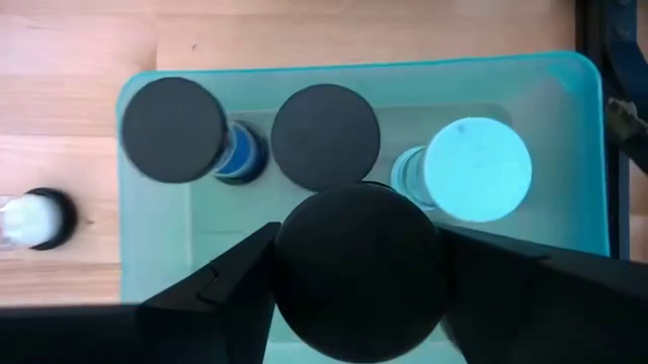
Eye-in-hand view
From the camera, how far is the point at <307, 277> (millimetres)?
About 79 millimetres.

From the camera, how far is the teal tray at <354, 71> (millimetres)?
About 238 millimetres.

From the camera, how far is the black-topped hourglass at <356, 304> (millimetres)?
About 78 millimetres.

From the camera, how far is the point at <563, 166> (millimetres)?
About 231 millimetres.

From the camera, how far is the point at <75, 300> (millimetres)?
About 244 millimetres.

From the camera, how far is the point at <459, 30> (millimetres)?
About 236 millimetres.

